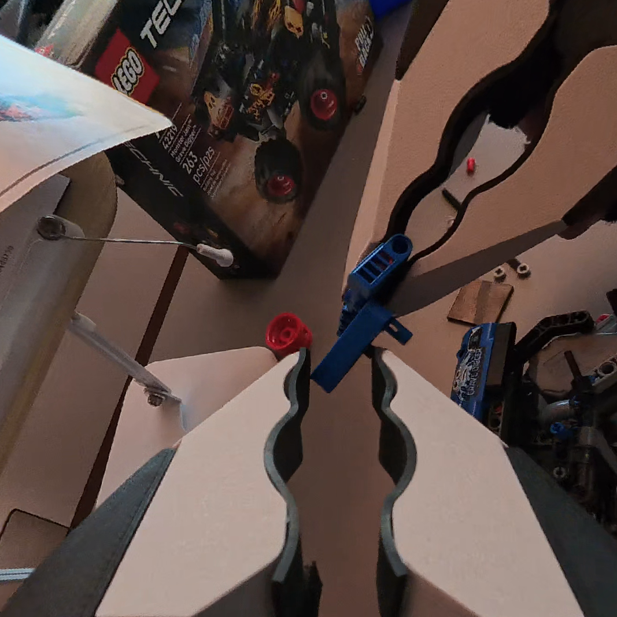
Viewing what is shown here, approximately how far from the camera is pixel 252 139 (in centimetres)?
37.9

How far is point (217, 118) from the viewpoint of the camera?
1.157 ft

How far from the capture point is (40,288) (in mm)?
231

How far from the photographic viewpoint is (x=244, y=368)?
1.237 ft

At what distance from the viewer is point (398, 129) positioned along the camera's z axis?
0.471 feet

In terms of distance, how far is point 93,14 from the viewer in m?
0.305

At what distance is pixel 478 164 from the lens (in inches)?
14.51

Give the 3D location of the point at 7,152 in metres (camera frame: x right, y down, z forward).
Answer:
(-0.115, -0.056, 0.207)

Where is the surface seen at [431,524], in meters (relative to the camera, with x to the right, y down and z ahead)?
(0.021, 0.036, 0.070)

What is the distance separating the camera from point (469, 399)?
0.214m

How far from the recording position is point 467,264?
14.0cm

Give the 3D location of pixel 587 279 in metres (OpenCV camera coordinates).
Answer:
(0.169, -0.014, 0.278)
